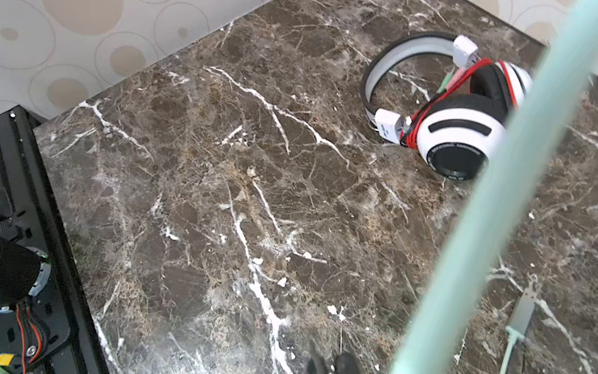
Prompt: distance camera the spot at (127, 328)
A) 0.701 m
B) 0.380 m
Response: B

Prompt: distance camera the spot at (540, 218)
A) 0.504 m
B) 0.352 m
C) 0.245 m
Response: B

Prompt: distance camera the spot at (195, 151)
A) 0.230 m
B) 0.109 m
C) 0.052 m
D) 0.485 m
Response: D

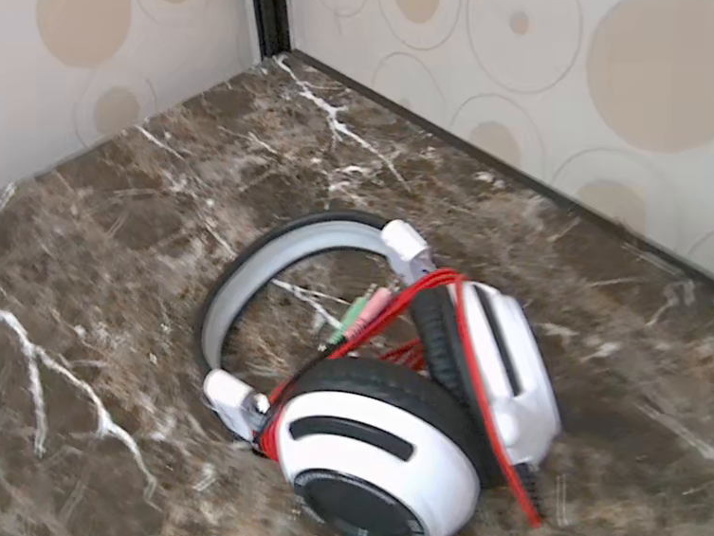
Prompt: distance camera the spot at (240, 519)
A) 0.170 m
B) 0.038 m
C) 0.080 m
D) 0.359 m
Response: D

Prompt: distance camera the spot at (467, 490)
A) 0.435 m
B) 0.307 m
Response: B

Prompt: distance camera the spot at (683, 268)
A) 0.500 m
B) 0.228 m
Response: A

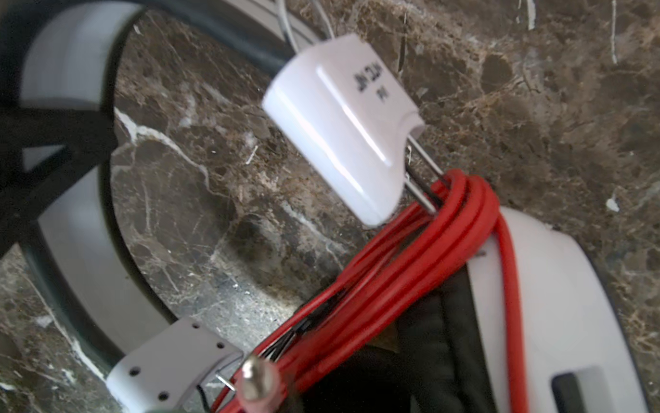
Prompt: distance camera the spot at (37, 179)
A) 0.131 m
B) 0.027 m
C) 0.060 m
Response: A

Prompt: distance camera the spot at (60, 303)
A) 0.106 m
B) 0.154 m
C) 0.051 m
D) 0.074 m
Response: B

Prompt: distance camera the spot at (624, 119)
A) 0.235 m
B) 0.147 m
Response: B

